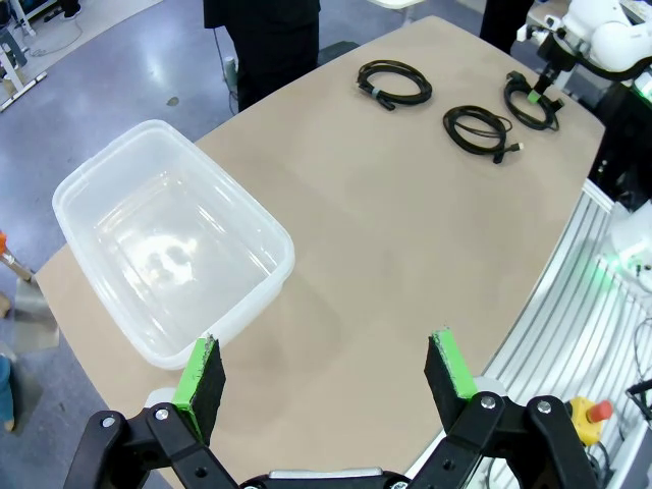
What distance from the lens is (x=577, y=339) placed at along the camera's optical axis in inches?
25.17

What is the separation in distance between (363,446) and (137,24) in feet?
11.12

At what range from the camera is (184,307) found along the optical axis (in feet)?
1.57

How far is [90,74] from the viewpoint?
2.11 meters

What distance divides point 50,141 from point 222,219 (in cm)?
214.6

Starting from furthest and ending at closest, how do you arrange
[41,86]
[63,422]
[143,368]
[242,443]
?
1. [41,86]
2. [63,422]
3. [143,368]
4. [242,443]

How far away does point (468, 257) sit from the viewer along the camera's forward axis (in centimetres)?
54.4

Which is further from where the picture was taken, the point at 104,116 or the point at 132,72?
the point at 132,72

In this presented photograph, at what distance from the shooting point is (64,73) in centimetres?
213.7

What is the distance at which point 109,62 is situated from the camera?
85.64 inches

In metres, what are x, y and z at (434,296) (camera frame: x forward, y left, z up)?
(0.511, -0.156, -0.066)

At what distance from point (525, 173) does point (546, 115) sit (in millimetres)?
232

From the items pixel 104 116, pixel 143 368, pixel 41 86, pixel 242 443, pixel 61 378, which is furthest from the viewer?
pixel 41 86

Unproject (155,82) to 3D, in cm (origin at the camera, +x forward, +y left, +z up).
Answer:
(204.4, 109.9, 109.3)

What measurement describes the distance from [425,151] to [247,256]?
1.211ft

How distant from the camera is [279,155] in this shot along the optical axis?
61.4cm

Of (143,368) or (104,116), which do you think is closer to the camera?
(143,368)

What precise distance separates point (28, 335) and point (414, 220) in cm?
170.7

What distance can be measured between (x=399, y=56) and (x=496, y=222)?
1.556ft

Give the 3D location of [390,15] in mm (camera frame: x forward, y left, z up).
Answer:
(2488, -518, 1864)

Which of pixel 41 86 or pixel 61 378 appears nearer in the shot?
pixel 61 378

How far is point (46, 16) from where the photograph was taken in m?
2.64

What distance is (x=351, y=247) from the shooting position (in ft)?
1.77
